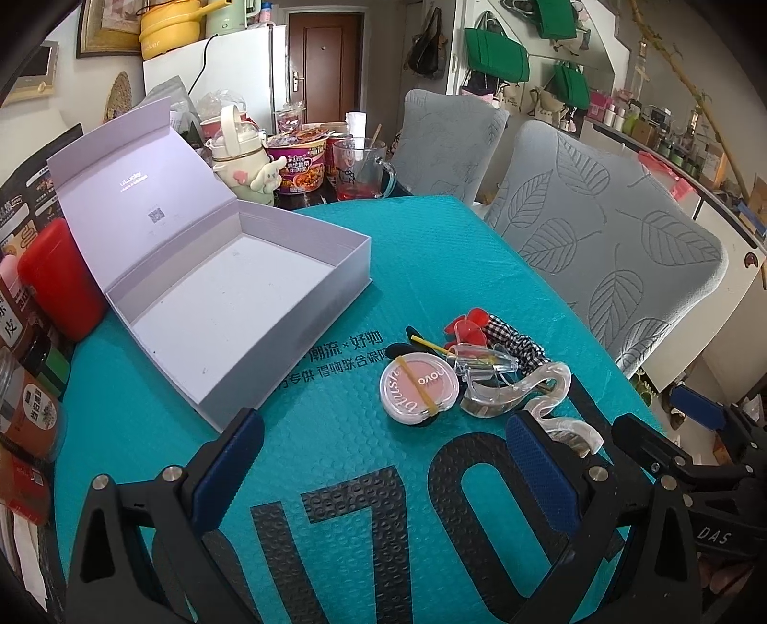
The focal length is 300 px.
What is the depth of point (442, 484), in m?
0.185
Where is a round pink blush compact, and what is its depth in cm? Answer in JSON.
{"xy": [403, 402], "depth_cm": 19.1}
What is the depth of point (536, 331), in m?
0.284
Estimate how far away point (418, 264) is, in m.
0.347
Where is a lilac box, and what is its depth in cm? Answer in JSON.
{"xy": [225, 287], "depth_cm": 30.4}
